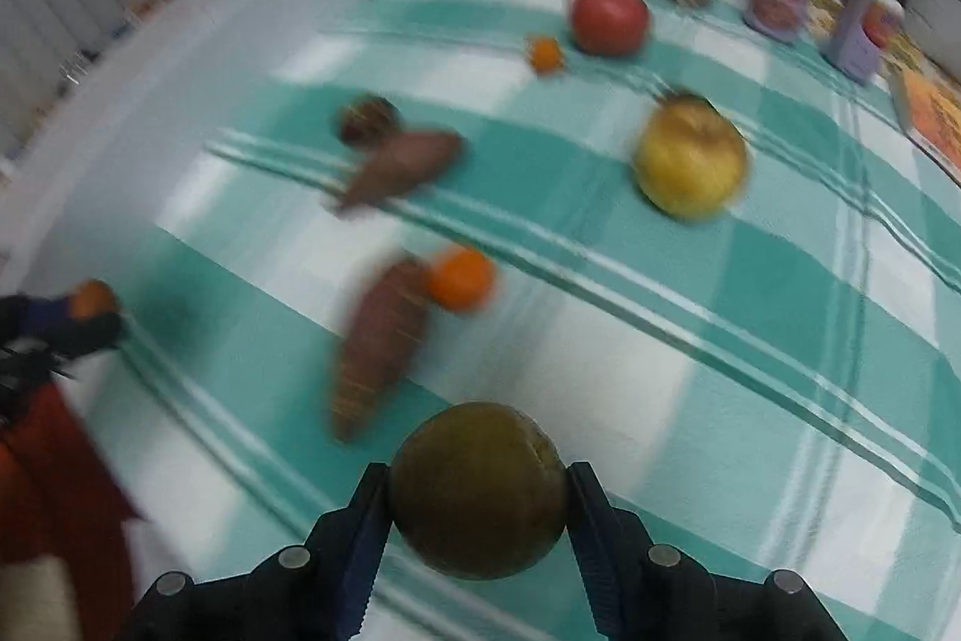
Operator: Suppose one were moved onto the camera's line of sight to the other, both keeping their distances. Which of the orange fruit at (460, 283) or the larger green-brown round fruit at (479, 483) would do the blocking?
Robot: the larger green-brown round fruit
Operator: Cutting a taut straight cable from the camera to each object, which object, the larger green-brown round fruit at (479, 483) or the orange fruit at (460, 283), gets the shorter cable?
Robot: the larger green-brown round fruit
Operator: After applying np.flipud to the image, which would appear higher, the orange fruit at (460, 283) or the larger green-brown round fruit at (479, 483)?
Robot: the larger green-brown round fruit
